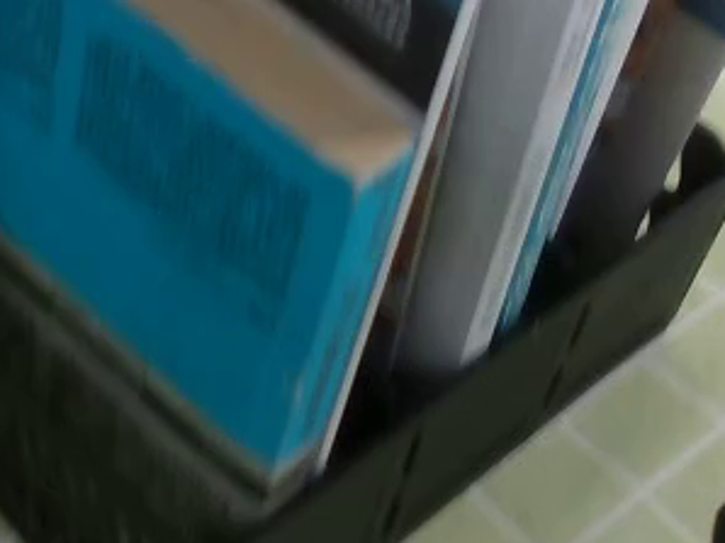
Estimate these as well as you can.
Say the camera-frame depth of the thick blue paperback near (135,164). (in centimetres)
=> 36.2 cm
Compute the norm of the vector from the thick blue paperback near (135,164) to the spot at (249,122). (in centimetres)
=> 5.1 cm
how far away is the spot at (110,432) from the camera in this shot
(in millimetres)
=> 443 mm
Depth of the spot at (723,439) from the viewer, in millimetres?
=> 580 mm
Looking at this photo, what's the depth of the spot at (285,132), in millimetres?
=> 315 mm
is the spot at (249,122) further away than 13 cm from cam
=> Yes
